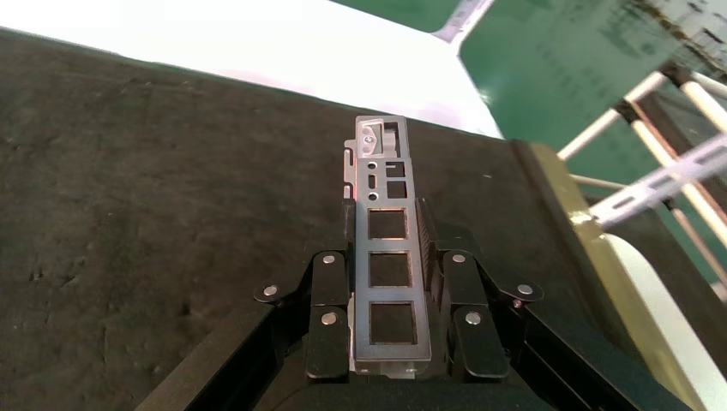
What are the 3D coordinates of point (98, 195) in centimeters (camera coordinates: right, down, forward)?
(-12.2, -0.7, 16.9)

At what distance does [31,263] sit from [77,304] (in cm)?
2.5

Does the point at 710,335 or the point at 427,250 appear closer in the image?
the point at 427,250

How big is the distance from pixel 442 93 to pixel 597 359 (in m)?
0.57

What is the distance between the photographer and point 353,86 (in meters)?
0.51

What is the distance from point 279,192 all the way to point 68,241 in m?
0.10

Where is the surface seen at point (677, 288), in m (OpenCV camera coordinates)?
(0.931, 0.235, 1.098)

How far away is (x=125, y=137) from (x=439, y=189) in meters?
0.20

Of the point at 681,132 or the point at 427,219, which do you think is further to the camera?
the point at 681,132

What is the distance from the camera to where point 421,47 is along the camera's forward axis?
2.123 ft

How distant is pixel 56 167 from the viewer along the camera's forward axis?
168 mm

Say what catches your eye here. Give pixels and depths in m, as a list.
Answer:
- black container (154,205): 0.177 m

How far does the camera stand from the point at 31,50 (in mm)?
194

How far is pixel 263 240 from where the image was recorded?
191 millimetres

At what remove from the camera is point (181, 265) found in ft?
0.55

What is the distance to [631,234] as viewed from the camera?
3.742 feet

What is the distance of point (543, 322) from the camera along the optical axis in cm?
9.4

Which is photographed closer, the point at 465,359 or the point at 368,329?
the point at 465,359
